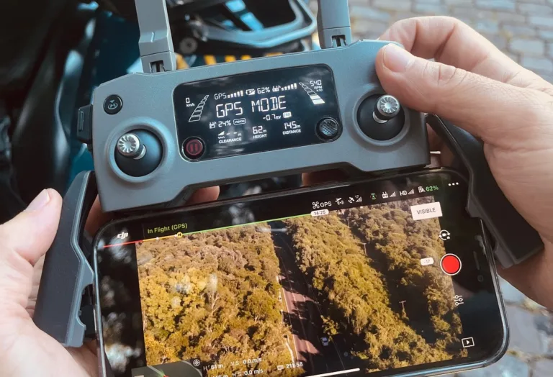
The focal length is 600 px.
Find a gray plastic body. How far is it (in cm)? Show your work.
Location: (242, 167)
Endpoints: (95, 147), (417, 113)
Size in the image = √((417 − 95)² + (147 − 113)²) = 324 px
Physical size ≈ 13.7 cm
Depth = focal length × physical size ÷ size in the image = 600 × 13.7 ÷ 324 = 25.4 cm
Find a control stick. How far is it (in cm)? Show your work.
Location: (138, 153)
Endpoints: (119, 167), (158, 139)
Size in the image = √((158 − 119)² + (167 − 139)²) = 48 px
Physical size ≈ 2.0 cm
Depth = focal length × physical size ÷ size in the image = 600 × 2.0 ÷ 48 = 25.0 cm
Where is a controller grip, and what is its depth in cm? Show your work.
Location: (67, 268)
Endpoints: (57, 339), (81, 173)
Size in the image = √((81 − 57)² + (339 − 173)²) = 168 px
Physical size ≈ 7.0 cm
Depth = focal length × physical size ÷ size in the image = 600 × 7.0 ÷ 168 = 25.0 cm
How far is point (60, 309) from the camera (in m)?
0.247
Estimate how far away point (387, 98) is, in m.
0.249
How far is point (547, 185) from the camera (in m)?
0.242
